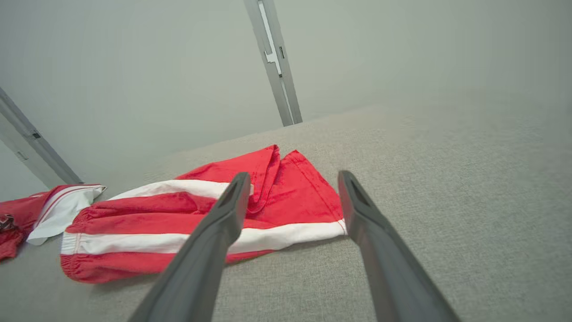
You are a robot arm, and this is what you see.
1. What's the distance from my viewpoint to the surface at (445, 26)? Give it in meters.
about 0.640 meters
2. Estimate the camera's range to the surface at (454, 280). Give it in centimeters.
about 17.0 centimeters
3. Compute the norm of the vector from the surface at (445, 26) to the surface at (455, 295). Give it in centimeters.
about 77.7 centimeters
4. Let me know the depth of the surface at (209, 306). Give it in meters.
about 0.064 meters
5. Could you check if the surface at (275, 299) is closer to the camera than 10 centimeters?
no
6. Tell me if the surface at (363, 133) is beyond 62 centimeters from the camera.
no
